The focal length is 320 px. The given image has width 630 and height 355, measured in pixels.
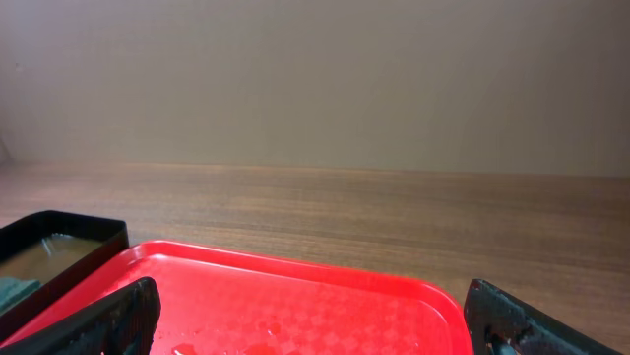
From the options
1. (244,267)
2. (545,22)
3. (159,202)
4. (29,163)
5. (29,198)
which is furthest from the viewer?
(29,163)

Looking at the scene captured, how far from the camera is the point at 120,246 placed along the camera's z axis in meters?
0.41

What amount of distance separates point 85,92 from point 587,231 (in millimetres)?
949

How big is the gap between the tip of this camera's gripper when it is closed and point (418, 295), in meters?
0.26

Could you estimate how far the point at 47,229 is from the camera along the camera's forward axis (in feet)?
1.57

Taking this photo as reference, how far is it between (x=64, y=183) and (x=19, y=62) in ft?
1.00

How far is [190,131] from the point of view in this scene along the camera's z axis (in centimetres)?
69.0

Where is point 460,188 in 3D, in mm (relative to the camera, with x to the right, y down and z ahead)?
(246, 21, 528)

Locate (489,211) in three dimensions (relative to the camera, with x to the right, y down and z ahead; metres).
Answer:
(0.259, 0.051, 0.464)

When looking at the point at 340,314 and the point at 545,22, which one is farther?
the point at 545,22

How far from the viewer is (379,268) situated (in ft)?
1.22

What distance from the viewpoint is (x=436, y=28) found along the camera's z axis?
1.632 ft

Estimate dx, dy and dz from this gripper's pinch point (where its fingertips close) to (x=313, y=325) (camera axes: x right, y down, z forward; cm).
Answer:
(0.2, 10.7, 20.7)

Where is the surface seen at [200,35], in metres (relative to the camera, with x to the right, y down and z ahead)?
(-0.209, -0.262, 0.594)

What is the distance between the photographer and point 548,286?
328 mm

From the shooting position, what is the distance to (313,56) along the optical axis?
0.56 meters

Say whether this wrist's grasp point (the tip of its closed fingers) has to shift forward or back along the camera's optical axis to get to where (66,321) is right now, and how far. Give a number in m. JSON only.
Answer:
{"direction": "back", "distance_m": 0.029}

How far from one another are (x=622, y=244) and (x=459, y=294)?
9.03 inches

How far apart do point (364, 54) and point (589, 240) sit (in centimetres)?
40.9

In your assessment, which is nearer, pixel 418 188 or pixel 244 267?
pixel 244 267

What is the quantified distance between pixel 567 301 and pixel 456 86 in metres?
0.35

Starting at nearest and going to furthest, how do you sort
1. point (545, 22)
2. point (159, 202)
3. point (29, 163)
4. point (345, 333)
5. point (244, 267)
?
point (345, 333) → point (244, 267) → point (545, 22) → point (159, 202) → point (29, 163)

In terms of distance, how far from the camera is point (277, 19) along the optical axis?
0.55 meters

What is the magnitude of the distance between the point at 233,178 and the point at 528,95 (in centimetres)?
53.2

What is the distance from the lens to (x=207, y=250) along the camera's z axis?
15.67 inches

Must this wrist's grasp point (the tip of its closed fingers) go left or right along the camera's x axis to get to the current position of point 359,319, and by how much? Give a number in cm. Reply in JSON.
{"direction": "right", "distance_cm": 4.6}

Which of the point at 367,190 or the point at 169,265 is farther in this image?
the point at 367,190
